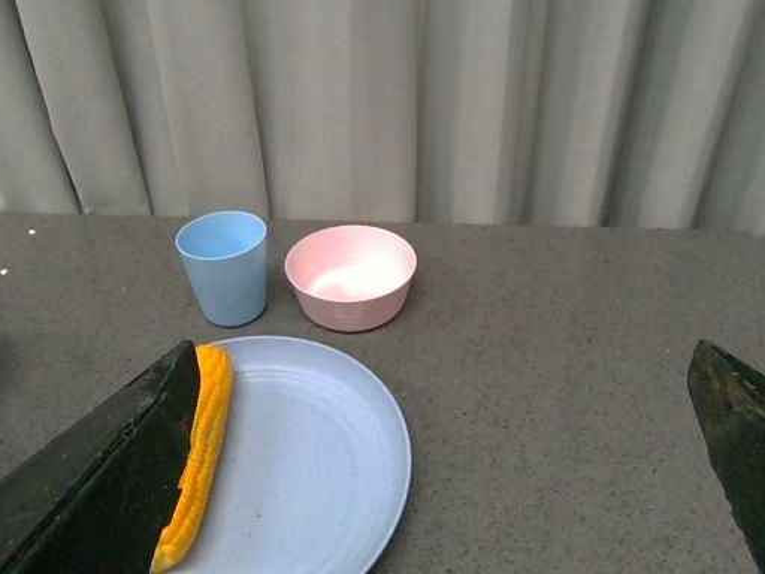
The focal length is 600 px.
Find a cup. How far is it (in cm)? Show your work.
Pixel: (235, 286)
Edges: (221, 213), (221, 325)
Apparent size = 325 - 213 = 112 px
Physical size ~ 10.1 cm
Distance = focal length * physical size / apparent size = 600 * 10.1 / 112 = 54.1 cm
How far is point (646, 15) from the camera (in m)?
0.59
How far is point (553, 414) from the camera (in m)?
0.44
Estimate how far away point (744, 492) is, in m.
0.09
